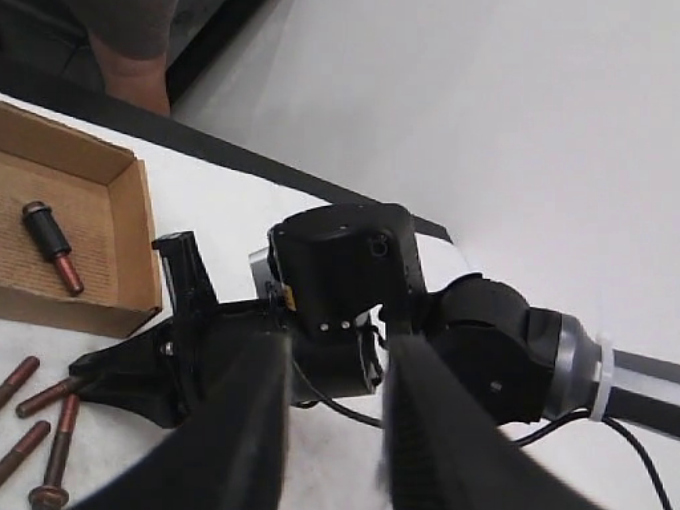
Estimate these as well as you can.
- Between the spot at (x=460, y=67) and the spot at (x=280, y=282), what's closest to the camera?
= spot at (x=280, y=282)
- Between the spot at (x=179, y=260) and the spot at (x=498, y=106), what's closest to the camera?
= spot at (x=179, y=260)
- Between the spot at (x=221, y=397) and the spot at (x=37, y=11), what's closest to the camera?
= spot at (x=221, y=397)
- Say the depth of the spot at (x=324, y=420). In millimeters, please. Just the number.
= 567
